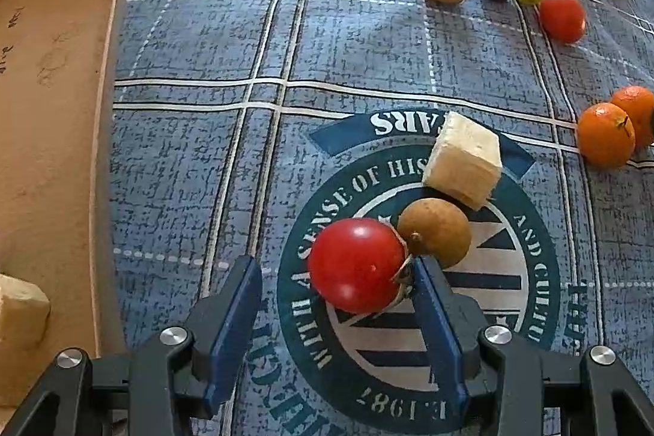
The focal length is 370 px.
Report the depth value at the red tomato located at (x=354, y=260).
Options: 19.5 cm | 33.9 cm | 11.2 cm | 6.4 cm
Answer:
11.2 cm
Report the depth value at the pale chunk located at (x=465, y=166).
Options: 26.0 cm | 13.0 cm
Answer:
13.0 cm
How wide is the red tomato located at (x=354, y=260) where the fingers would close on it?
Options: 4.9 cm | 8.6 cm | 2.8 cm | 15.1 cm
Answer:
2.8 cm
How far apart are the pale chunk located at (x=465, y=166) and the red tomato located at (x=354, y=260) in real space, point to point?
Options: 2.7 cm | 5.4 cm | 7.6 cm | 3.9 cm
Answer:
5.4 cm
